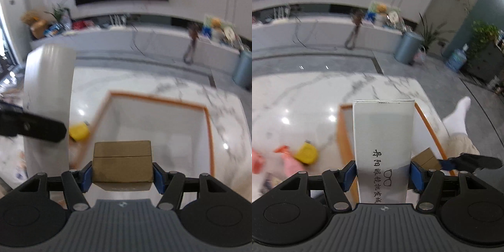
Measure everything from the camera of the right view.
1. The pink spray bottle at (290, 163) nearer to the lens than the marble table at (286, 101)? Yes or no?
yes
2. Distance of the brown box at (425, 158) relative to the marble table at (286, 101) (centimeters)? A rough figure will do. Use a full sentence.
The segment joining the marble table at (286, 101) and the brown box at (425, 158) has a length of 43 cm.
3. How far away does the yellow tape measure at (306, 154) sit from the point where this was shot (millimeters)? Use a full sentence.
In this image, the depth of the yellow tape measure at (306, 154) is roughly 306 mm.
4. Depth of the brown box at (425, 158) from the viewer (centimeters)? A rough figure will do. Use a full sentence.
Relative to the camera, the brown box at (425, 158) sits at a depth of 21 cm.
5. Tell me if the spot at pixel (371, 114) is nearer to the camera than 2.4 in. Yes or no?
no
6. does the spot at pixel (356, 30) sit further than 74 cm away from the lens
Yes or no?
yes
